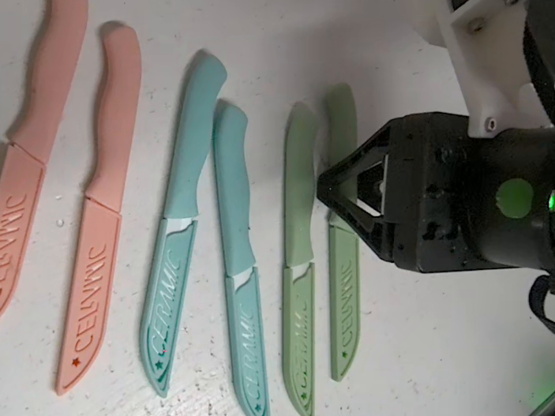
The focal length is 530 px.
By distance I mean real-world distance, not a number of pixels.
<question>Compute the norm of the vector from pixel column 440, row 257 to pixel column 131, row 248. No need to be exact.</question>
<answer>15 centimetres</answer>
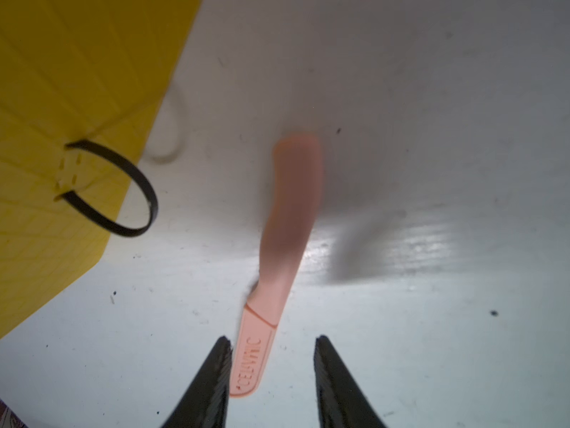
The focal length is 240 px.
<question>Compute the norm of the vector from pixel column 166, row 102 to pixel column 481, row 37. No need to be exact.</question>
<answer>10 centimetres</answer>
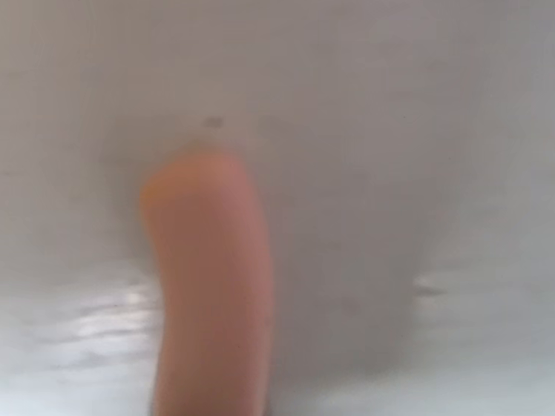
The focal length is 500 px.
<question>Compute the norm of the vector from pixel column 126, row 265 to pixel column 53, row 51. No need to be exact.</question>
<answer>3 centimetres</answer>
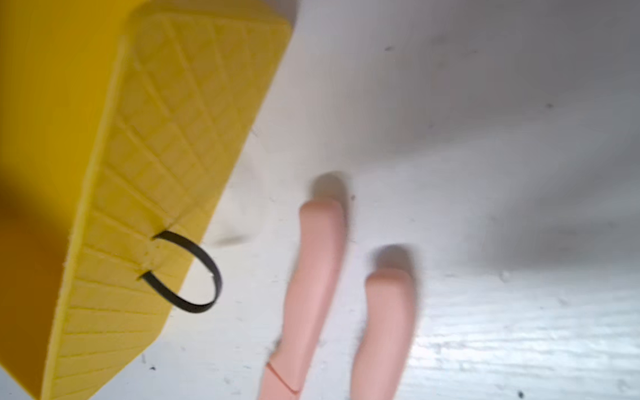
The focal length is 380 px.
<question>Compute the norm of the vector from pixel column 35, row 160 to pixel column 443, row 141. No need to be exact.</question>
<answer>21 centimetres</answer>
